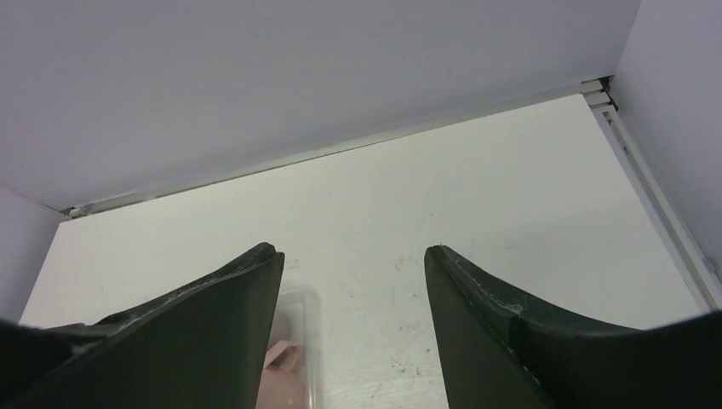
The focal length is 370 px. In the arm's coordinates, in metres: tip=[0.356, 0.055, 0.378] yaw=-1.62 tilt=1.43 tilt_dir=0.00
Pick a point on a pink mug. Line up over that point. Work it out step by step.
Pink mug: at (282, 391)
Where the gripper would land: (448, 369)
Error right in the image: about -0.194 m
Error up in the image: about -0.025 m
Image right, in the arm's axes = (cos(yaw), sin(yaw)) = (cos(-1.62), sin(-1.62)) = (-0.049, -0.999)
Image up, in the arm's axes = (-sin(yaw), cos(yaw)) = (0.999, -0.049)
Move = error right * image right + error up * image up = -0.194 * (-0.049, -0.999) + (-0.025) * (0.999, -0.049) = (-0.015, 0.195) m
Goal = tip + move = (0.356, 0.055) + (-0.015, 0.195) = (0.341, 0.250) m
Distance to move = sqrt((-0.015)^2 + 0.195^2) = 0.196 m
Already lined up (within 0.02 m)? 0.196 >= 0.02, so no
